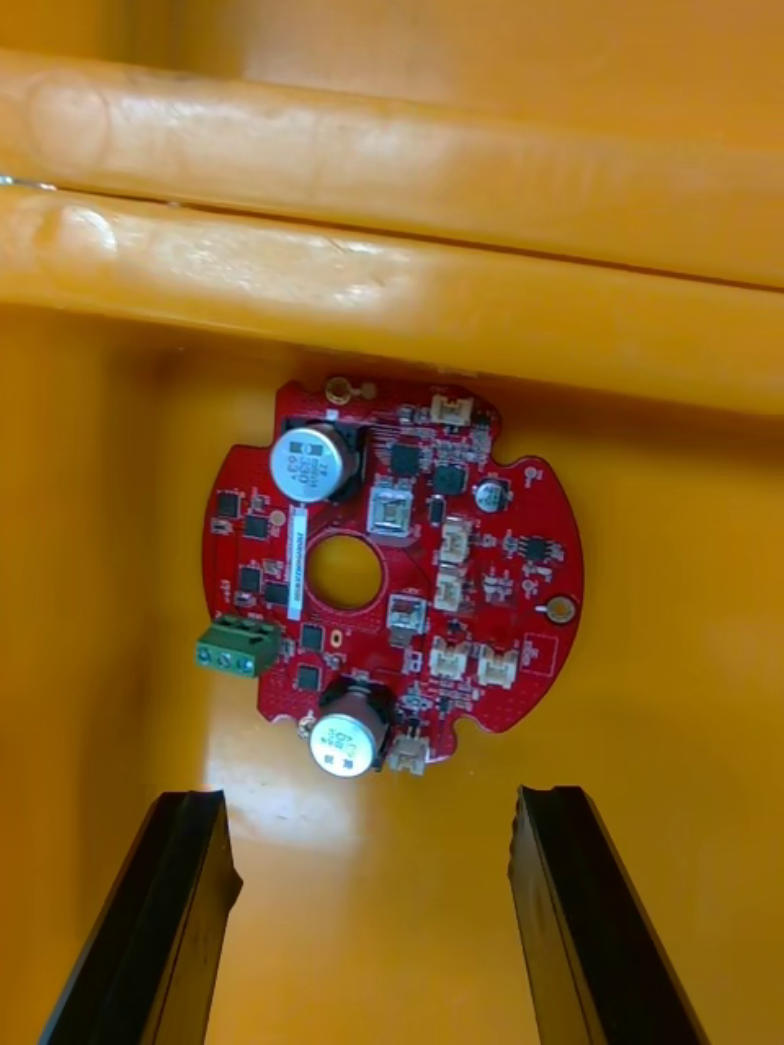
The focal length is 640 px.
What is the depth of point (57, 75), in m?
0.083
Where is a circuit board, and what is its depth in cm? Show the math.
Pixel: (481, 590)
Opposite edges: (206, 514), (580, 608)
Span in pixels = √((580 − 206)² + (608 − 514)²) = 386 px
Physical span ≈ 9.1 cm
Depth = focal length × physical span ÷ span in pixels = 640 × 9.1 ÷ 386 = 15.1 cm
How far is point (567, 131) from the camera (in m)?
0.079
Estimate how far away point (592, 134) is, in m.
0.078
